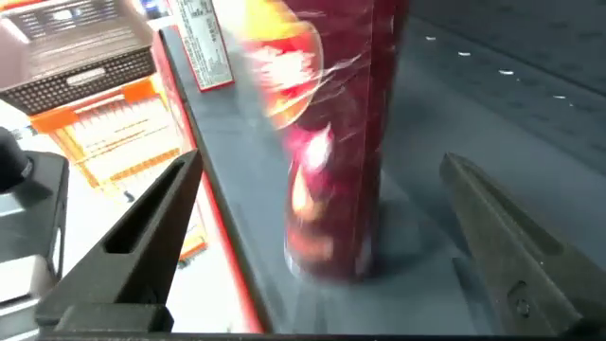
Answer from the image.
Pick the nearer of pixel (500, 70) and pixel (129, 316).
Going with pixel (129, 316).
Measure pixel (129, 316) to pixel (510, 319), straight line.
roughly 9.3cm
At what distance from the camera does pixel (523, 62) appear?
It's roughly 27.8cm from the lens.
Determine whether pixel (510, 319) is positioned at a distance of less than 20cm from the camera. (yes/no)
yes
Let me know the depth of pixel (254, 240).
Approximately 25.2cm.
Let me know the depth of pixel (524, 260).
Somewhere near 7.6cm.
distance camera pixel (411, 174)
About 29.2cm from the camera.
